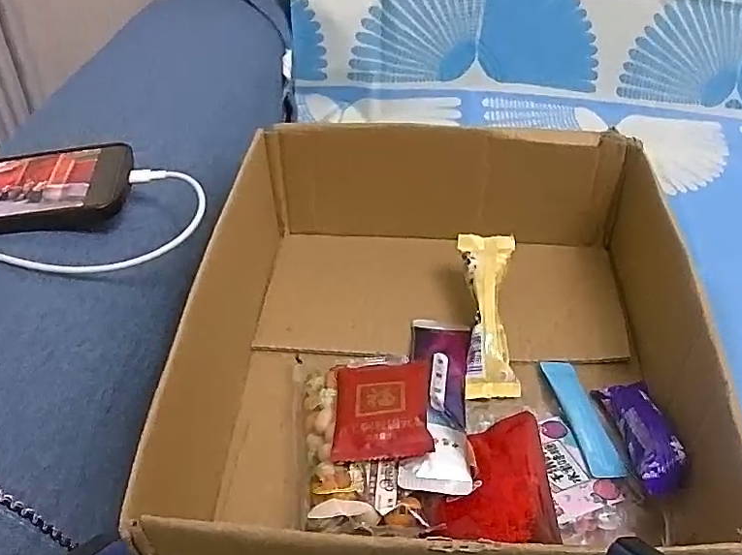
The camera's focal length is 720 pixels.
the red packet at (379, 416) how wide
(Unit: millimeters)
51
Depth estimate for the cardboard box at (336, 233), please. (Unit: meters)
0.568
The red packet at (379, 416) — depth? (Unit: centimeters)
39.8
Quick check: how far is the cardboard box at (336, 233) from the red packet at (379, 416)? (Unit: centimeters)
21.9
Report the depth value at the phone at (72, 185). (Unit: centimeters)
39.5
